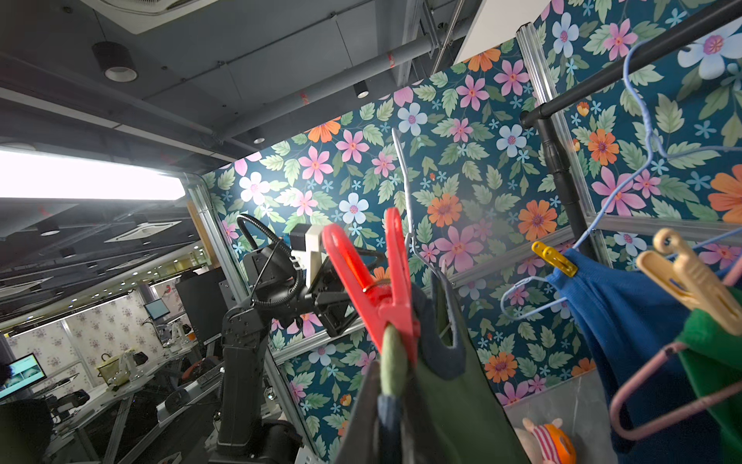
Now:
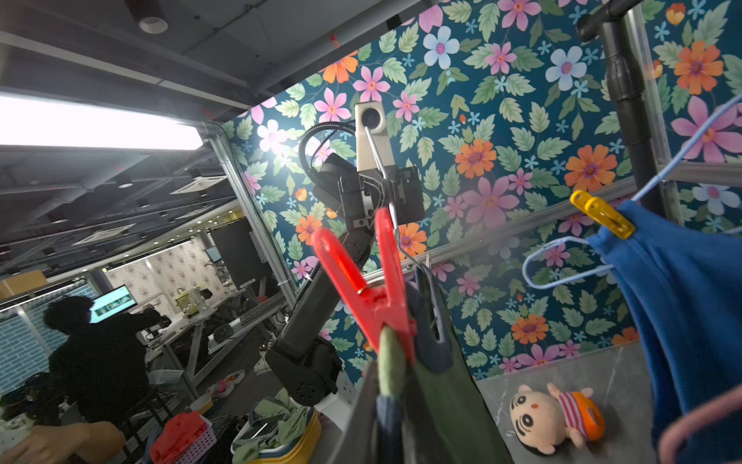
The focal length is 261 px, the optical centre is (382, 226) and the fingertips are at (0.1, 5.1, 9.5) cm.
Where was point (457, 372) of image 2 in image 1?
[471, 380]
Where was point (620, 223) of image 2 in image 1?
[567, 265]
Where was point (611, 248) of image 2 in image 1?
[564, 284]
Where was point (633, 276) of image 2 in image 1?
[581, 305]
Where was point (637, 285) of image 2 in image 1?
[584, 312]
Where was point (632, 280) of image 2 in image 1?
[580, 309]
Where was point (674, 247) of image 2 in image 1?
[605, 282]
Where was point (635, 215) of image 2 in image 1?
[576, 258]
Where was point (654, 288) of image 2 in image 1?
[596, 314]
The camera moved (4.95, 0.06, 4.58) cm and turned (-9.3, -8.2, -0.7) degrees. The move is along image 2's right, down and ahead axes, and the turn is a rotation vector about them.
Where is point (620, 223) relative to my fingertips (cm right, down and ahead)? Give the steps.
Match in image 1: (567, 265)
Lens distortion: small
With the camera's turn undone = (567, 265) rotated by (9.3, 8.2, 0.7) degrees = (627, 227)
Shift in x = 627 - 620 = 7 px, too small to triangulate
Depth by eye ≈ 21.1 cm
Right of the camera = (x - centre x) · depth / focal length = (620 - 382) · 21.1 / 261 = 19.2 cm
Down from the camera = (y - centre y) · depth / focal length = (223 - 226) · 21.1 / 261 = -0.2 cm
Offset = (right, down, depth) - fingertips = (19.2, -0.2, 21.1) - (0.1, 5.1, 9.5) = (19.1, -5.3, 11.6) cm
Between the fingers? no
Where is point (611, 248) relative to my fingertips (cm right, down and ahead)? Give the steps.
Match in image 1: (564, 284)
Lens distortion: small, but non-square pixels can throw off triangulation
Depth by eye ≈ 22.3 cm
Right of the camera = (x - centre x) · depth / focal length = (611 - 382) · 22.3 / 261 = 19.6 cm
Down from the camera = (y - centre y) · depth / focal length = (248 - 226) · 22.3 / 261 = 1.9 cm
Offset = (right, down, depth) - fingertips = (19.6, 1.9, 22.3) - (0.1, 5.1, 9.5) = (19.5, -3.2, 12.8) cm
Between the fingers? no
